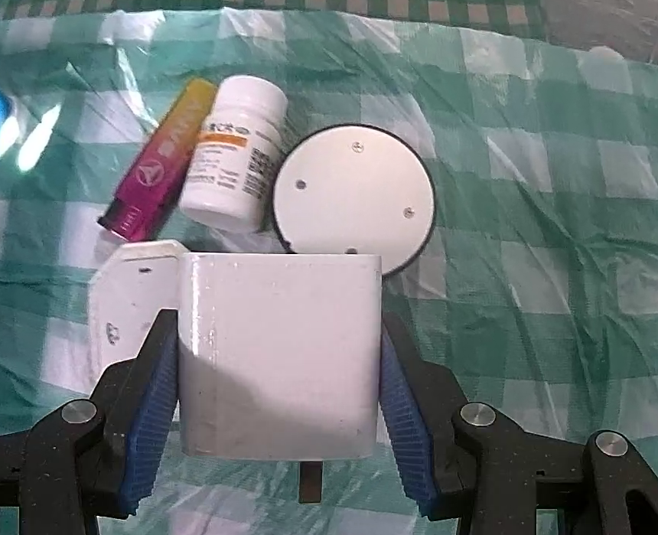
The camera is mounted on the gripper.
pixel <455, 466> further than 0.033 metres from cam
=> yes
Would pixel <284, 269> be more than 0.3 metres from the camera in this shot?
=> no
How far is pixel <461, 24> from where the picture was taken? Report lengths in meters. A rough figure will do.
=> 0.59
